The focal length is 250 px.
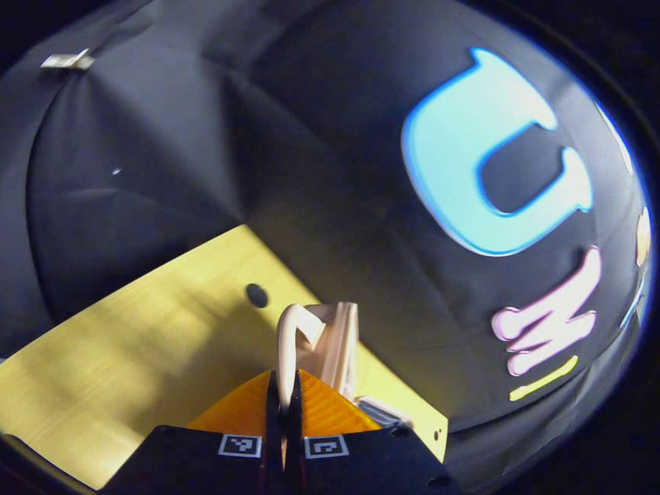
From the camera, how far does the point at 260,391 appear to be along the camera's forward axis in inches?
3.84

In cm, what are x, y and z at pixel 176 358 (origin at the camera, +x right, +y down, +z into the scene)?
(-19.1, 16.0, 24.2)

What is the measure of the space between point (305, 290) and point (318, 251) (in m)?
0.132

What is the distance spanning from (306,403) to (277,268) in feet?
1.485

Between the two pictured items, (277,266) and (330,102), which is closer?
(330,102)

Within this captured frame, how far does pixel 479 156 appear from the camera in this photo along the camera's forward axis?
262mm

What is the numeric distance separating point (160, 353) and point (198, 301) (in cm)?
11.8

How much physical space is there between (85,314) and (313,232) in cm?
39.6

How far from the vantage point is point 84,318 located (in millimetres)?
171

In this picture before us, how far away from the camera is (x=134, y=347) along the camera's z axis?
206mm

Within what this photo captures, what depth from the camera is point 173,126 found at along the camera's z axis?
310 mm

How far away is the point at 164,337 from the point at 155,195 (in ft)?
1.024

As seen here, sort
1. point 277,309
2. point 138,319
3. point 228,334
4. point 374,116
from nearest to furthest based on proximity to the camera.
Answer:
1. point 138,319
2. point 374,116
3. point 228,334
4. point 277,309

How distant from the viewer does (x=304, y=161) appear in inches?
14.47

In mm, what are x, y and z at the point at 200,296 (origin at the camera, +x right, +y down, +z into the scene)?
(-199, 85, 341)

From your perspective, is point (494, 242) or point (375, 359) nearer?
point (494, 242)

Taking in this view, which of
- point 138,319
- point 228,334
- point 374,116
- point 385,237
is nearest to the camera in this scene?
point 138,319

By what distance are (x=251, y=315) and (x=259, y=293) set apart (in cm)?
6.0

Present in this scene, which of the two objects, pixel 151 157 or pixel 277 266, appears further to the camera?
pixel 277 266

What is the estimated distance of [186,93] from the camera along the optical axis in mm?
279

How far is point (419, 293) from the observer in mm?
426

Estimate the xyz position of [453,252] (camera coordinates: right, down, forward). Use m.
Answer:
(0.196, 0.006, 0.358)

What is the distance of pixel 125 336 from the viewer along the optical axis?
0.204 metres
